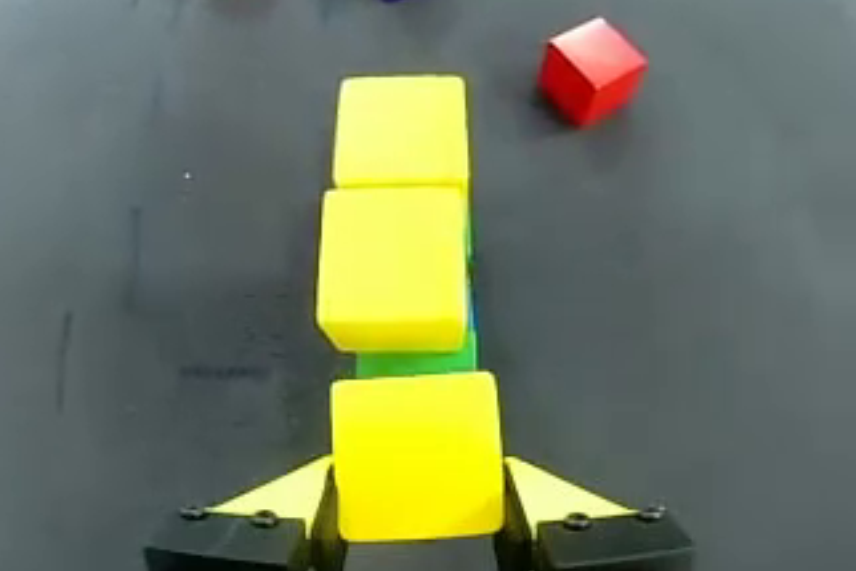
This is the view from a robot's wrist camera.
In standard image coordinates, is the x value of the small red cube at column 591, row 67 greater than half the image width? Yes
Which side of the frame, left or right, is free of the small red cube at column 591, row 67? Left
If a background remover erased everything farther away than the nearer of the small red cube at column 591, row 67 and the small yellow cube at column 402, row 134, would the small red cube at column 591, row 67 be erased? Yes
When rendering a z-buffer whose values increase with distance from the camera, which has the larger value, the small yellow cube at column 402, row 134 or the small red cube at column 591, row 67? The small red cube
